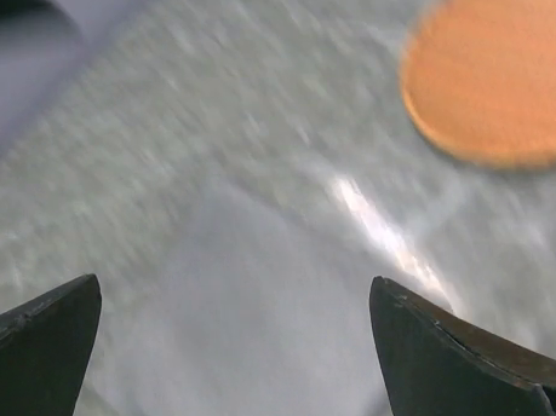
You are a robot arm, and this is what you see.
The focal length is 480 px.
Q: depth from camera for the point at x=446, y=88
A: Roughly 415 mm.
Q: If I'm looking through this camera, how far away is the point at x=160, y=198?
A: Roughly 521 mm.
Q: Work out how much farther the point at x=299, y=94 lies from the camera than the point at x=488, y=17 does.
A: Roughly 73 mm.
